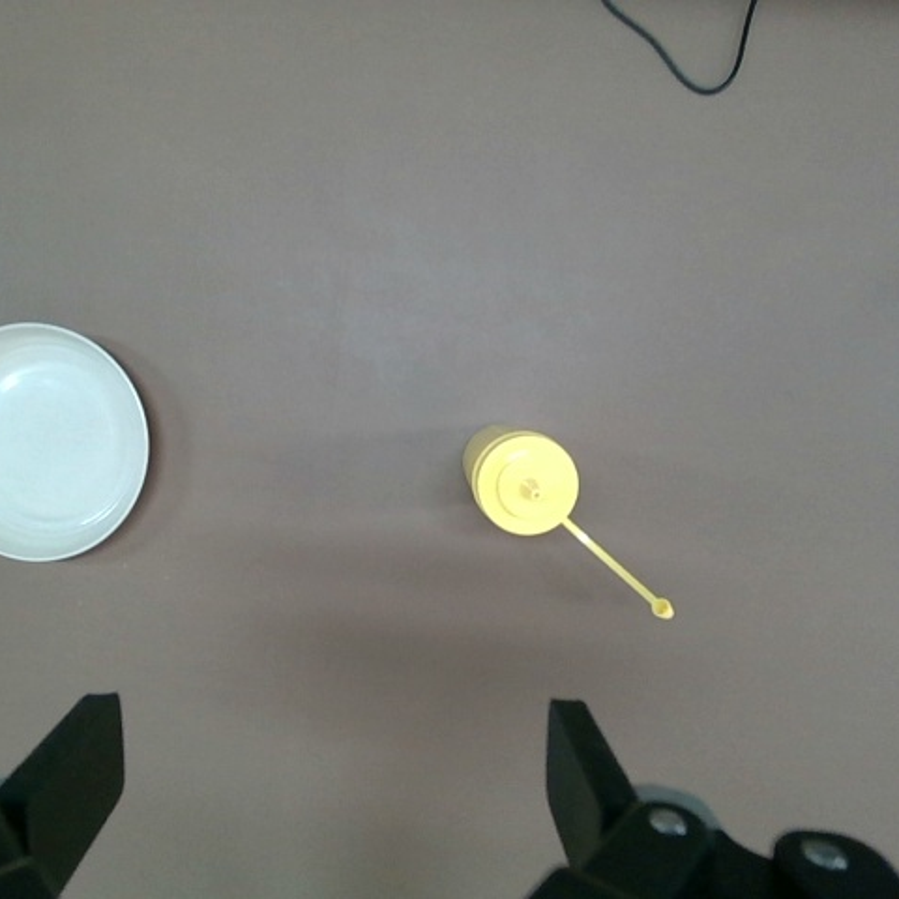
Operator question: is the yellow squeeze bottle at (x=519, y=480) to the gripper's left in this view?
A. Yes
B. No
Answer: B
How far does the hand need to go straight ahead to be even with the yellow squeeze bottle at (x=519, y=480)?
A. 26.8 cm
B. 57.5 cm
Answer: A
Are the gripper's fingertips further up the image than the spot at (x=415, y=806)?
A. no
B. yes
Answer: B
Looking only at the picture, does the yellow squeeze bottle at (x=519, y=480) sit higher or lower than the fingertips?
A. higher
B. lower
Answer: A
